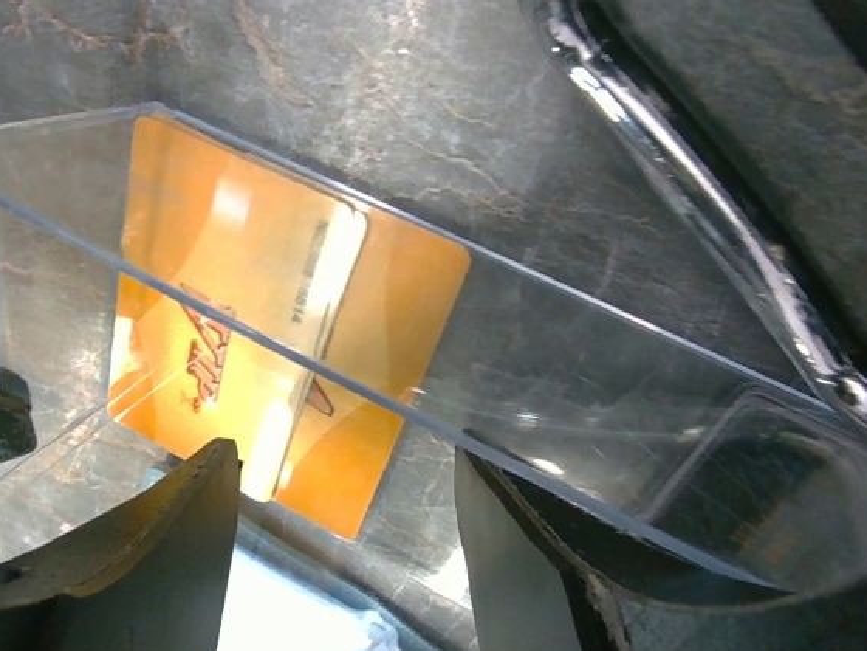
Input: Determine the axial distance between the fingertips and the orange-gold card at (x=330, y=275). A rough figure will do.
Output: Moving straight along its axis, the tool tip reaches the level of the orange-gold card at (x=330, y=275) after 3 centimeters.
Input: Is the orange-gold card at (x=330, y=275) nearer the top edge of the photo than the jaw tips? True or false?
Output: True.
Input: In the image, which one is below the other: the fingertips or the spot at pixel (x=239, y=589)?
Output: In the image, the spot at pixel (x=239, y=589) is below the fingertips.
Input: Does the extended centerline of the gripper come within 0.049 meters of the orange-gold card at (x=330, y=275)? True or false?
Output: true
